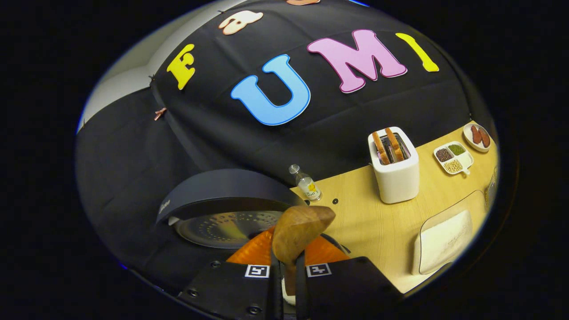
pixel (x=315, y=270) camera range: 5.9 centimeters
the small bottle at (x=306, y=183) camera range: 53.4 centimeters
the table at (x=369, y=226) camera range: 32.9 centimeters
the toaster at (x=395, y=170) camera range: 26.0 centimeters
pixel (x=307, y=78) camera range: 46.4 centimeters
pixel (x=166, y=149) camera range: 76.0 centimeters
